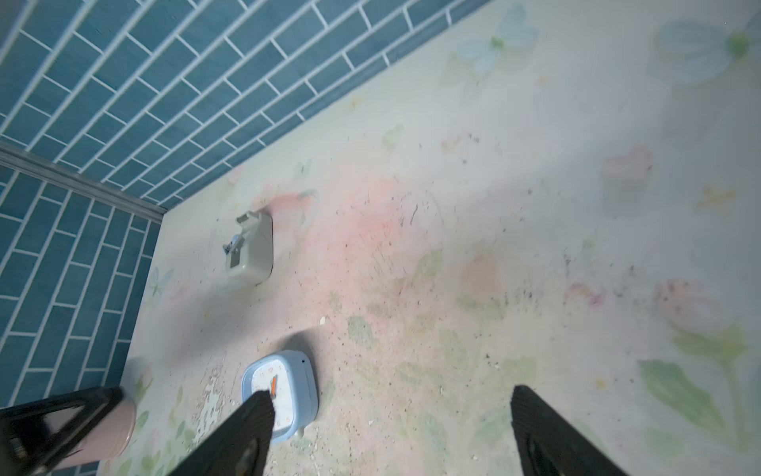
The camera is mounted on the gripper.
(1) The light-blue rounded-square plastic alarm clock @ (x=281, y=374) — depth?
(A) 70 centimeters (B) 33 centimeters (C) 16 centimeters (D) 7 centimeters
Solution: B
(2) Sideways distance, fingertips to the light-blue rounded-square plastic alarm clock?
(A) 13 centimeters right (B) 13 centimeters left
Solution: B
